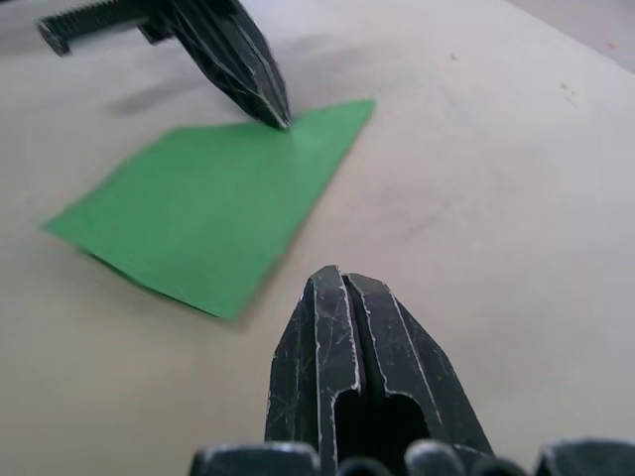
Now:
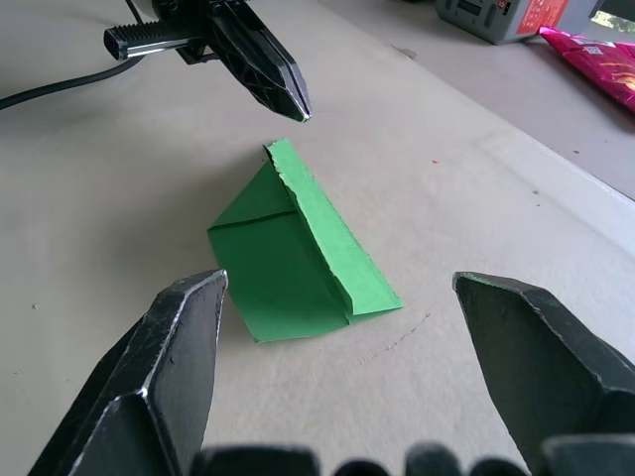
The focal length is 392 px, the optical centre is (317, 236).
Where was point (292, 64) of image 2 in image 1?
moved
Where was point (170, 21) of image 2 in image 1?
moved
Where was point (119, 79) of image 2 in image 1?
out of view
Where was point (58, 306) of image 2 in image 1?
[35, 189]
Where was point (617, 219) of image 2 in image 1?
out of view
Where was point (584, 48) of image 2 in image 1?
out of view
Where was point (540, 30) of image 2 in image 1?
out of view
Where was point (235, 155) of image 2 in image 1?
hidden
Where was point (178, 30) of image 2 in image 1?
moved
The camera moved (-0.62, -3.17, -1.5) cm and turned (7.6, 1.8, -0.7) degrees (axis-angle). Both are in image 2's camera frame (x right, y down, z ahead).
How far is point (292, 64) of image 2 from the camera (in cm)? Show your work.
Match in image 1: it moved, so can't triangulate
Estimated depth ~ 21.6 cm
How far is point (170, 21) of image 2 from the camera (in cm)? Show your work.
Match in image 1: it moved, so can't triangulate
Estimated depth ~ 21.3 cm
